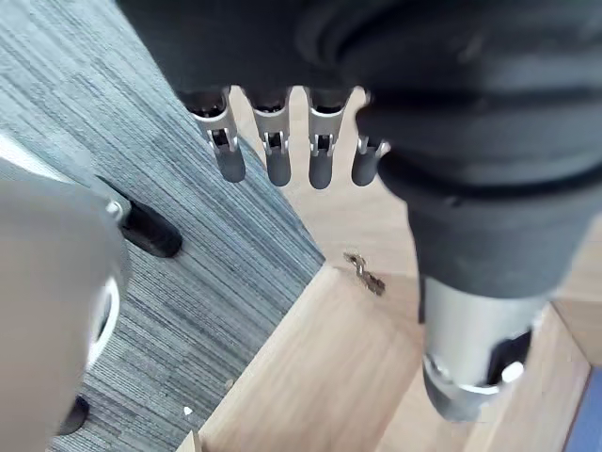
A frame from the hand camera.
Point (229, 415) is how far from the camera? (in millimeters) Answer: Roughly 539 mm.
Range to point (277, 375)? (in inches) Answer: Roughly 22.3 in.
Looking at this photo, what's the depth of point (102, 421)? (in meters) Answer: Roughly 0.490 m.
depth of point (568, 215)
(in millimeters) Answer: Roughly 39 mm.
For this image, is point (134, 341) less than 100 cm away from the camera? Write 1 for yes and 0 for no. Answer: 1
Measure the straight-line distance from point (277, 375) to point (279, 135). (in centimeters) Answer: Roughly 53.6 cm.
